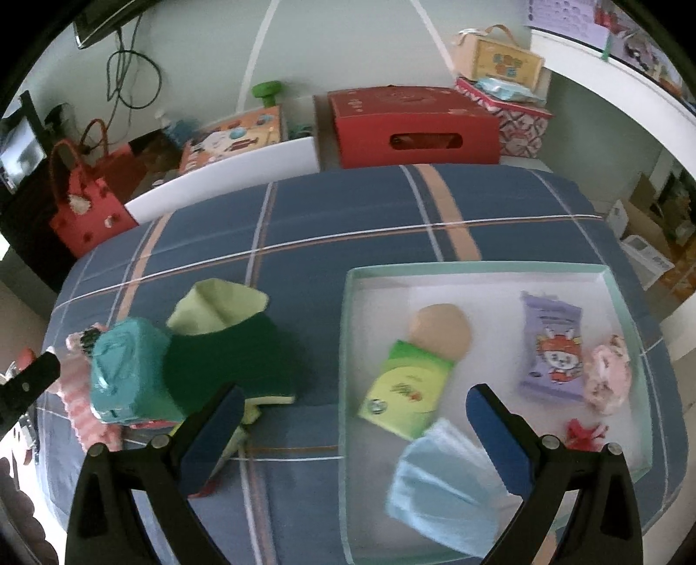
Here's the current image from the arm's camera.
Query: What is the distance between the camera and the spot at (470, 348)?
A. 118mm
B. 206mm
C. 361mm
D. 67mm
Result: B
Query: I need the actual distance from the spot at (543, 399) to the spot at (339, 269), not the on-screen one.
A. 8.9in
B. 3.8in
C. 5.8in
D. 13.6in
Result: A
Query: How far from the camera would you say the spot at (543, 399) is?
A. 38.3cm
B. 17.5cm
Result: B
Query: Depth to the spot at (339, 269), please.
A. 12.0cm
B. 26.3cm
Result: B
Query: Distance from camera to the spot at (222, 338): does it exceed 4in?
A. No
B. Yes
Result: B
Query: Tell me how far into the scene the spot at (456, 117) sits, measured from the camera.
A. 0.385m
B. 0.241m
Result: A
